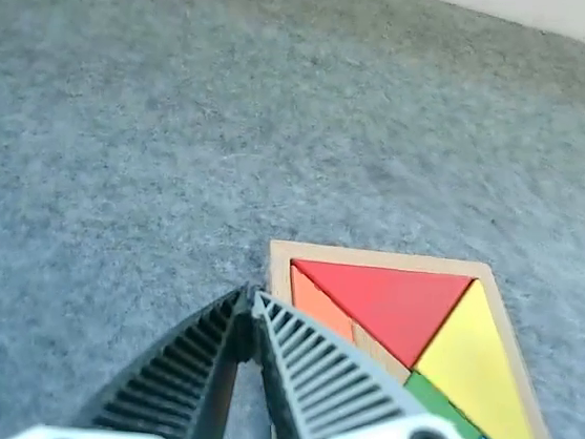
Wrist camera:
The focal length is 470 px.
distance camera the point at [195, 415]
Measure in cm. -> 8.4 cm, roughly.
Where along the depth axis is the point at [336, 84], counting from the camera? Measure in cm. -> 31.9 cm from the camera.
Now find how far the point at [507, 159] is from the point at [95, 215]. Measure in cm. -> Estimated: 26.8 cm.
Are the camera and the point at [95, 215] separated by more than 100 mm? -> yes
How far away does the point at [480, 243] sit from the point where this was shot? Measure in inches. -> The point at [480, 243] sits about 10.8 in away.
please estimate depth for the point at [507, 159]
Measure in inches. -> The camera is 13.0 in from the point at [507, 159].
